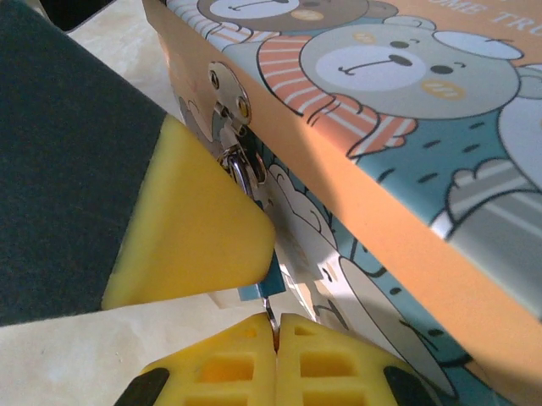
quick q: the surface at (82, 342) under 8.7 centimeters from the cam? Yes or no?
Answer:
No.
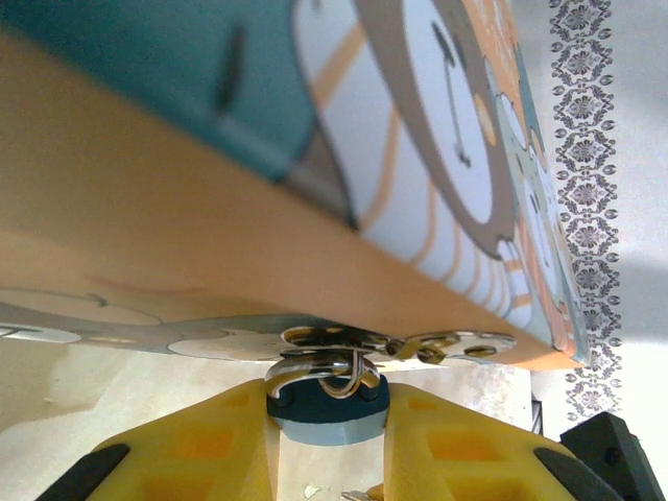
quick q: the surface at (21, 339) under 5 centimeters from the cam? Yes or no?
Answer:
No.
